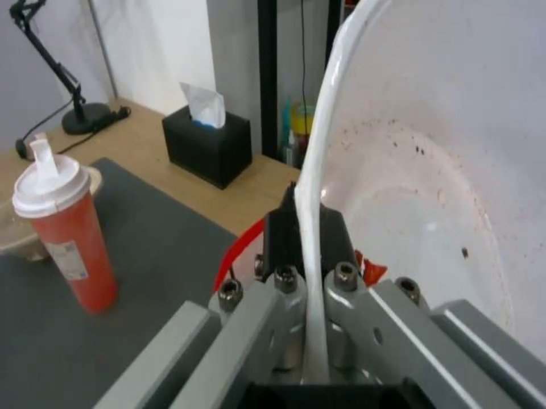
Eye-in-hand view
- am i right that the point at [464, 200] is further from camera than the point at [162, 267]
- No
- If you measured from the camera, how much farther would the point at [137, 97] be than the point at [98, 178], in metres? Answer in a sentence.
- Depth difference is 0.42 m.
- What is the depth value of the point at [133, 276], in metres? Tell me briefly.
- About 0.52 m from the camera.
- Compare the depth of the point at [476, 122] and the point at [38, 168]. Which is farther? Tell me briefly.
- The point at [38, 168], I'd say.
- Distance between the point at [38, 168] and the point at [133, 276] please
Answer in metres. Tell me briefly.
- About 0.21 m apart.
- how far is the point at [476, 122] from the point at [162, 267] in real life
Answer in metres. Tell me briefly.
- ~0.51 m
